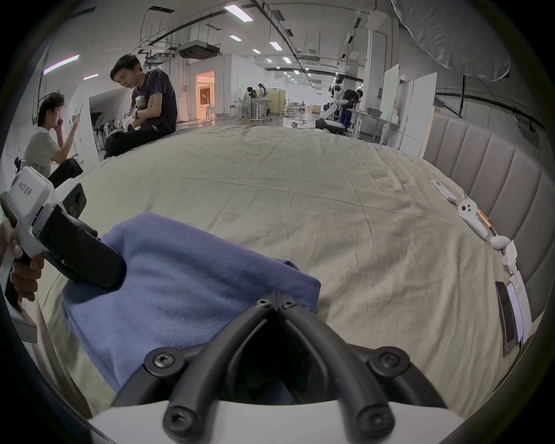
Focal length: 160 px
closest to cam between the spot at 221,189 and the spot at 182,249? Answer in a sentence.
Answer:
For the spot at 221,189 versus the spot at 182,249, closer to the camera is the spot at 182,249.
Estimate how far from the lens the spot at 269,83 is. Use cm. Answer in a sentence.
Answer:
The spot at 269,83 appears at a camera distance of 519.8 cm.
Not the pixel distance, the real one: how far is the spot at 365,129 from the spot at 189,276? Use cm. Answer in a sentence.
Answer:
The spot at 365,129 and the spot at 189,276 sit about 560.1 cm from each other.
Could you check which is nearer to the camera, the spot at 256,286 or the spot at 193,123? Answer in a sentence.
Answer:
Of the spot at 256,286 and the spot at 193,123, the shallower in depth is the spot at 256,286.
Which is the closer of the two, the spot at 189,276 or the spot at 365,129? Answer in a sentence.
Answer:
Between the spot at 365,129 and the spot at 189,276, the nearer to the camera turns out to be the spot at 189,276.
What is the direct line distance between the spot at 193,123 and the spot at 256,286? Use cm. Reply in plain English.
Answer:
Straight-line distance, the spot at 193,123 to the spot at 256,286: 677.7 cm.
